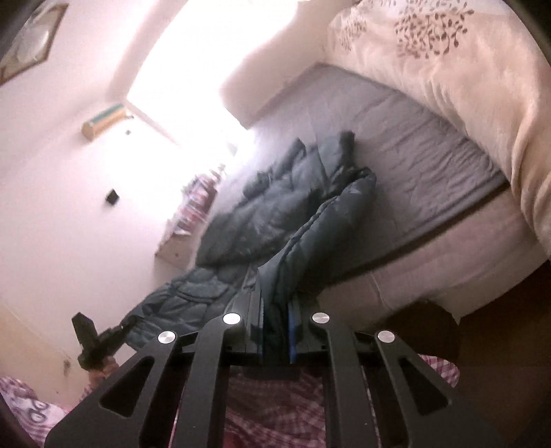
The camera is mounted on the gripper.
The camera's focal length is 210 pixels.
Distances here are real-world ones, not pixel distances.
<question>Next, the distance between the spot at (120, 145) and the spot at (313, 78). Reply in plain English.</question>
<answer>Straight-line distance, the spot at (120, 145) to the spot at (313, 78): 234 centimetres.</answer>
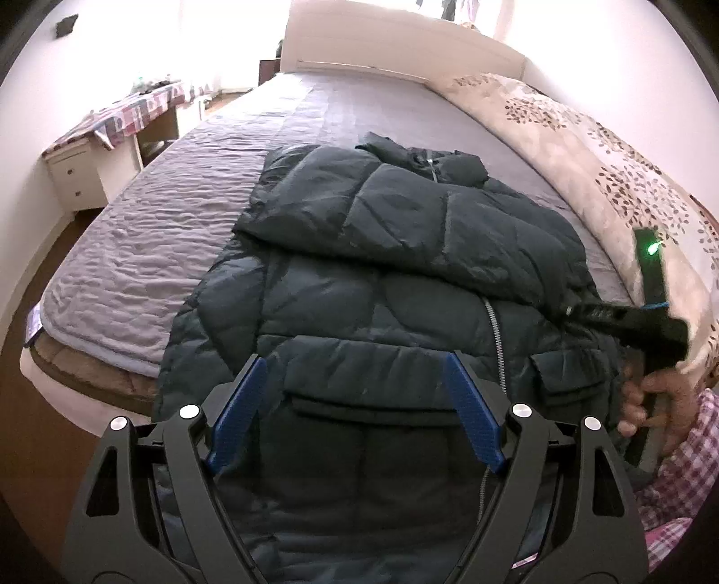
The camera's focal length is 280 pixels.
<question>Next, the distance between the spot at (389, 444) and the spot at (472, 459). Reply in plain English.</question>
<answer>Straight-line distance, the spot at (389, 444) to the spot at (472, 459): 7 centimetres.</answer>
